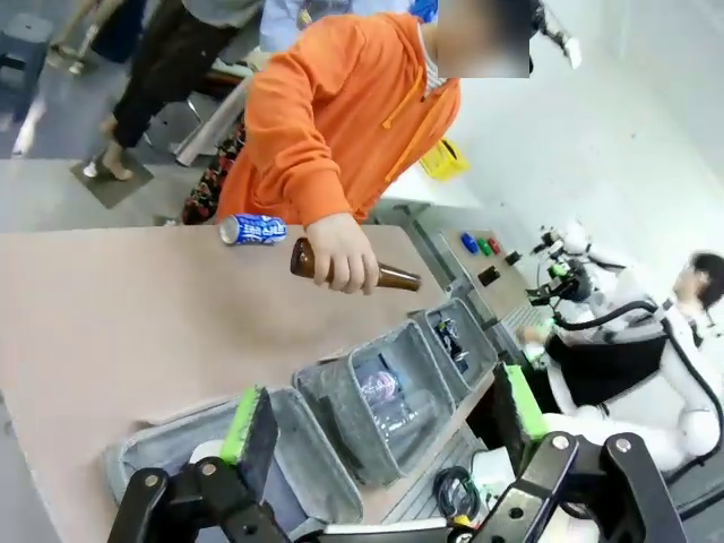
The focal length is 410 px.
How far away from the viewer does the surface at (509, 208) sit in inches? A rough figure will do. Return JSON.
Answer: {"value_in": 137}
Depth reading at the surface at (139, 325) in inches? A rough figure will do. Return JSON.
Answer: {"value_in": 20}
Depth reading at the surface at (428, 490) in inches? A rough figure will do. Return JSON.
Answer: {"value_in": 36}
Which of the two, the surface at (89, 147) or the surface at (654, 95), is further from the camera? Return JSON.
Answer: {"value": "surface at (654, 95)"}
